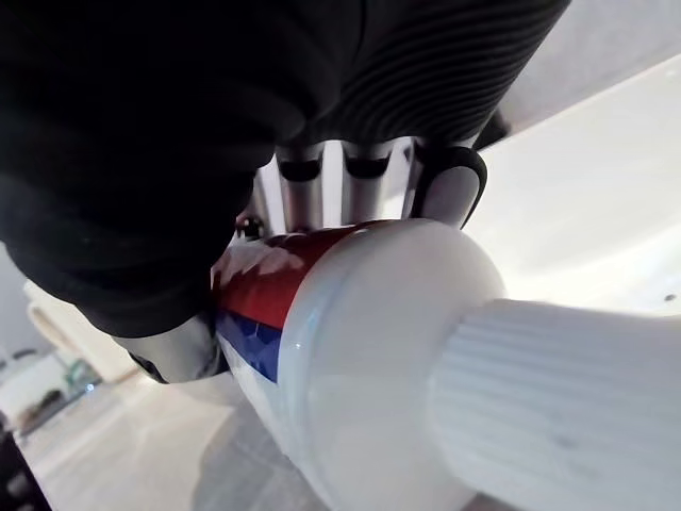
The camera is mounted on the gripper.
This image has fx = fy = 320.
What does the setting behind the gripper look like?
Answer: It looks like a bright indoor space with pale surfaces.
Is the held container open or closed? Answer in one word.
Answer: Closed
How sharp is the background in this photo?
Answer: Blurry and out of focus
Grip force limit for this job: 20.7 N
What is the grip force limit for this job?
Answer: The grip force limit is 20.7 N.
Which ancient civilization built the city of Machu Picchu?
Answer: The Inca
the depth at the white toothpaste tube at (352, 342)?
Answer: That's 5.7 centimeters.
Which one is farther, camera-wise: the ribbed white cap at (564, 406) or point (294, 146)?
Answer: That's point (294, 146).
If you measured from the camera, would point (641, 195) or point (588, 61) be closer?
Answer: It's point (641, 195).
